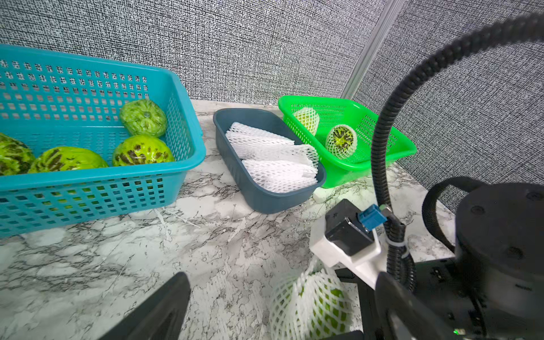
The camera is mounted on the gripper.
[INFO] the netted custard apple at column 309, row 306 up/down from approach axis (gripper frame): Down 10cm.
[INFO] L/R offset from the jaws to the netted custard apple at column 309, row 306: Right 3cm.
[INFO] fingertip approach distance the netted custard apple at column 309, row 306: 5cm.
